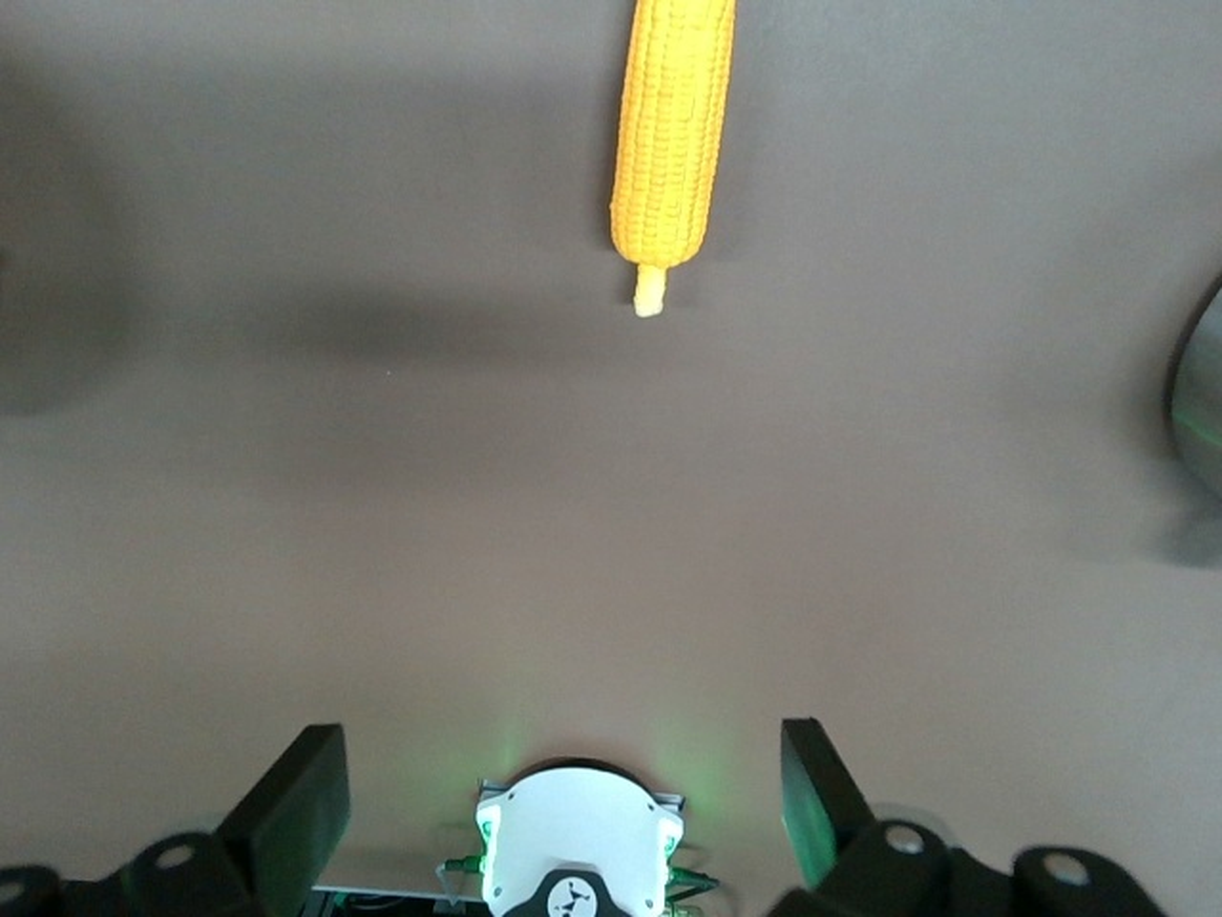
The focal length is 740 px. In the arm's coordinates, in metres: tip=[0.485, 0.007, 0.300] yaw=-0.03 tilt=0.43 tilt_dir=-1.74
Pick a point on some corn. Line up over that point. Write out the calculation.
Corn: pixel (673, 109)
Spot straight below the gripper: (622, 297)
Error right in the picture ≈ 0.024 m
Error up in the picture ≈ 0.101 m
Picture right, in the arm's axes = (cos(yaw), sin(yaw)) = (cos(-0.03), sin(-0.03)) = (1.000, -0.030)
Picture up, in the arm's axes = (-sin(yaw), cos(yaw)) = (0.030, 1.000)
Move = error right × picture right + error up × picture up = 0.024 × (1.000, -0.030) + 0.101 × (0.030, 1.000) = (0.027, 0.100) m
Goal = tip + move = (0.485, 0.007) + (0.027, 0.100) = (0.512, 0.107) m
Length of the move = √(0.027² + 0.100²) = 0.104 m
Already lined up (within 0.02 m)? 0.104 ≥ 0.02, so no
